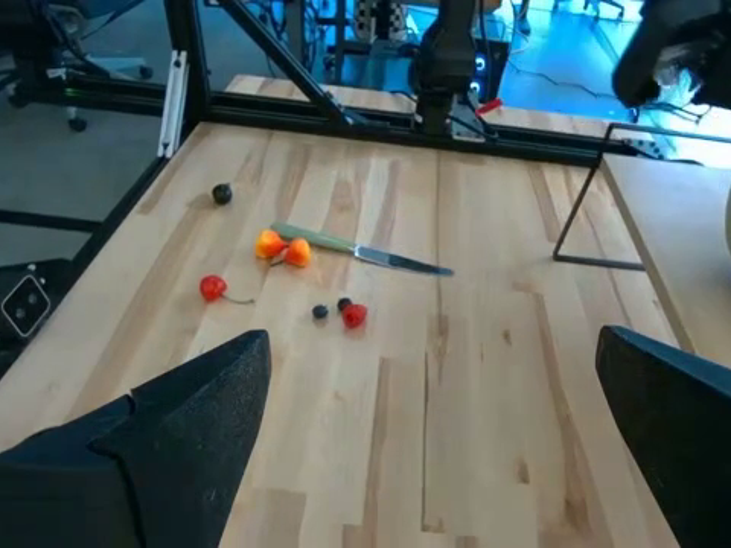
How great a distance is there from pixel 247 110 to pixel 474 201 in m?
0.377

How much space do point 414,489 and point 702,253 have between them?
0.976ft

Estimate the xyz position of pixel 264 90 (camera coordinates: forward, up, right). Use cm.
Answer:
(82.9, 30.3, -16.6)

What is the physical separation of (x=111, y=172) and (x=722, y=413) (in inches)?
93.45

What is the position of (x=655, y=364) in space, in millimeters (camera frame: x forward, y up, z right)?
(88, -17, 54)

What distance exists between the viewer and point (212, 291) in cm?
50.2

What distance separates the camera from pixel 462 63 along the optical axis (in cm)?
67.0

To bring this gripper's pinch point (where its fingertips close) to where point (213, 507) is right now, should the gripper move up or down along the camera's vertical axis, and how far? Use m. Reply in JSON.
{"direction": "down", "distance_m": 0.021}

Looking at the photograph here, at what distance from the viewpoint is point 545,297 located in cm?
54.2

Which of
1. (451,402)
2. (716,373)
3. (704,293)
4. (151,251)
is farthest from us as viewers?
(151,251)

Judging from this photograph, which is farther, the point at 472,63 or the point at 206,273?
the point at 472,63

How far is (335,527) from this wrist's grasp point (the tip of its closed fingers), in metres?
0.304

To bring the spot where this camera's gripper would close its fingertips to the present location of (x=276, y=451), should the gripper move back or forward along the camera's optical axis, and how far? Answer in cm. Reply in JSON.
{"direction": "forward", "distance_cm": 29.2}

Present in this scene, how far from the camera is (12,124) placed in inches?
92.97

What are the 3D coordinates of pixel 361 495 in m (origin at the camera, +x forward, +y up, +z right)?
(0.377, -0.169, -0.002)

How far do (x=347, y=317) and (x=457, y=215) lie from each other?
0.235 metres

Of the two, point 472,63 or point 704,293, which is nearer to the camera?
point 704,293

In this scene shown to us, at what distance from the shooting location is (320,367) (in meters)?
0.460

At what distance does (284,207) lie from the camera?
63.3cm

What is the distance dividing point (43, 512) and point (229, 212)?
1.944 feet

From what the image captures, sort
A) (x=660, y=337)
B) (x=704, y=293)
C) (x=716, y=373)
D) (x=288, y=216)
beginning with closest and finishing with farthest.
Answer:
(x=716, y=373) → (x=704, y=293) → (x=660, y=337) → (x=288, y=216)

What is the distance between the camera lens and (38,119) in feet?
7.907

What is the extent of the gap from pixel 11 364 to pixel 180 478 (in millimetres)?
467

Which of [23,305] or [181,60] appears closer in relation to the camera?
[23,305]

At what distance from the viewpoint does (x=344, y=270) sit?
0.555m

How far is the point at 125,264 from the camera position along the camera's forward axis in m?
0.544

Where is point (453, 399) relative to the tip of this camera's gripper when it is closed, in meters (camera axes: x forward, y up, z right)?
(0.334, -0.095, 0.061)
